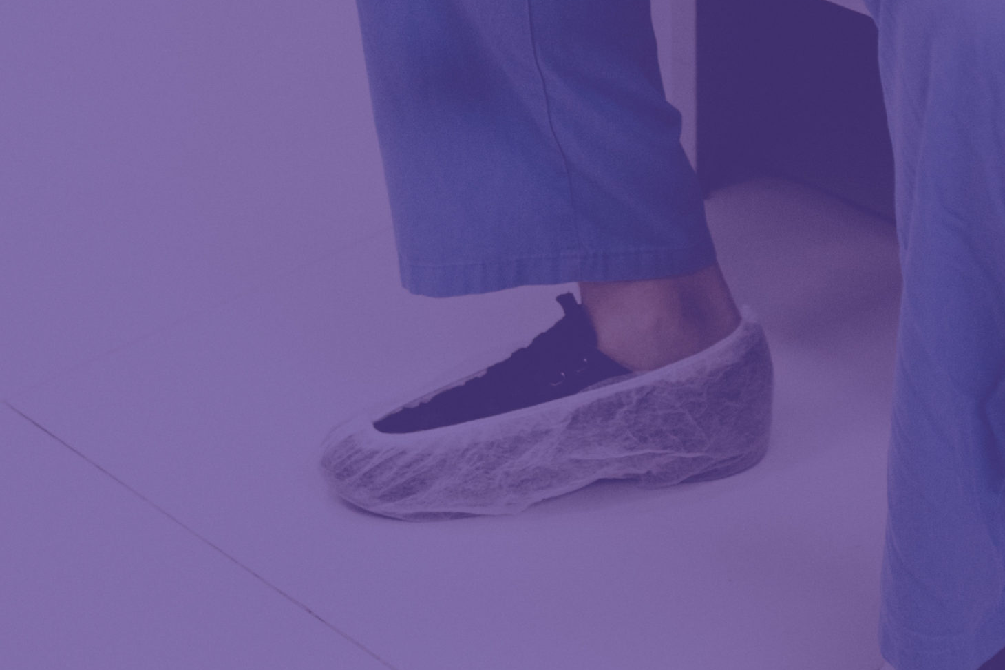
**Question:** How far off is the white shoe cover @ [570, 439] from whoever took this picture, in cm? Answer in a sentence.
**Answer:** From the viewpoint of this photo, the white shoe cover @ [570, 439] is 177.3cm away.

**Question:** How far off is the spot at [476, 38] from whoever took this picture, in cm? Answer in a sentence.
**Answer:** From the viewpoint of this photo, the spot at [476, 38] is 175.1cm away.

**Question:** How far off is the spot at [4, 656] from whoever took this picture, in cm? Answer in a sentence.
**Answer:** From the viewpoint of this photo, the spot at [4, 656] is 163.5cm away.

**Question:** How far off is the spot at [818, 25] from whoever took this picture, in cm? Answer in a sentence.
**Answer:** From the viewpoint of this photo, the spot at [818, 25] is 223.8cm away.

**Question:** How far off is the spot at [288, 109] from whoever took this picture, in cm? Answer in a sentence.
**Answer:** From the viewpoint of this photo, the spot at [288, 109] is 226.7cm away.

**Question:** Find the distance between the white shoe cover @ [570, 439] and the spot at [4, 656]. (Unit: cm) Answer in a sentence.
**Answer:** As the crow flies, the white shoe cover @ [570, 439] to the spot at [4, 656] is 35.0cm.

